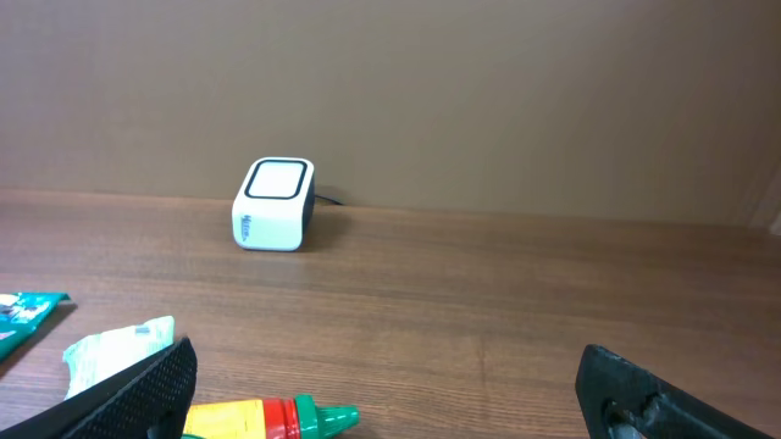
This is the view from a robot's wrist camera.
Input: If the hand keeps moving straight where it points, how far until the fingertips are level with the glossy green glove packet?
Output: 22.7 centimetres along the approach axis.
Input: Estimate the left/right move needed to align the gripper with the glossy green glove packet.
Output: 34.1 centimetres left to line up with the glossy green glove packet.
